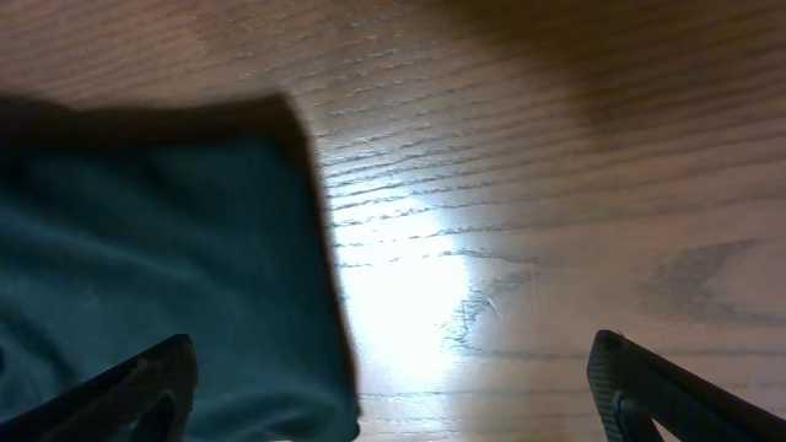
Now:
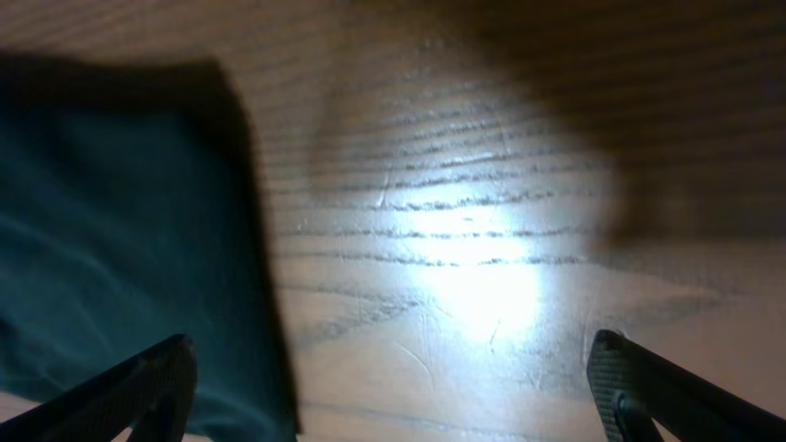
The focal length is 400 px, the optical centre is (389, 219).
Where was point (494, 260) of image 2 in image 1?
[396, 258]
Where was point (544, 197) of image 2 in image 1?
[423, 211]
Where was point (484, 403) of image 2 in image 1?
[403, 370]
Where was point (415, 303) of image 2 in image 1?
[343, 297]
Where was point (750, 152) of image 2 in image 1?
[538, 175]
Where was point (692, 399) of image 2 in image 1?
on the gripper
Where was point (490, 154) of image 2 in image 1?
[383, 184]
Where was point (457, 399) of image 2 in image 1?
[383, 370]
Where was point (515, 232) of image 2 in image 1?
[407, 237]
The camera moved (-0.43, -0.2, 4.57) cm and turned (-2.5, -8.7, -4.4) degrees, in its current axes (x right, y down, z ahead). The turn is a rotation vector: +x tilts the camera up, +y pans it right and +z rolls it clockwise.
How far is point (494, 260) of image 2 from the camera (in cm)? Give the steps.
Match in image 1: (396, 258)
Lens distortion: small
Without the rotation = (396, 258) rotated by (2.5, 8.7, 4.4) degrees = (455, 244)
Parallax in x = 455 − 494 = -39 px
Pixels from centre = 455 − 389 = 66 px
Depth = (focal length × move right − pixels from centre × move ahead) ÷ parallax = (400 × (-0.43) − 66 × 4.57) ÷ (-39) = (-172 − 301.62) ÷ (-39) = -473.62 ÷ (-39) = 12.1 cm
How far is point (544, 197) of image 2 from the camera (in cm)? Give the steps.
Match in image 1: (423, 211)
Lens distortion: small
Without the rotation = (423, 211) rotated by (2.5, 8.7, 4.4) degrees = (487, 198)
Parallax in x = 487 − 544 = -57 px
Pixels from centre = 487 − 389 = 98 px
Depth = (focal length × move right − pixels from centre × move ahead) ÷ parallax = (400 × (-0.43) − 98 × 4.57) ÷ (-57) = (-172 − 447.86) ÷ (-57) = -619.86 ÷ (-57) = 10.9 cm
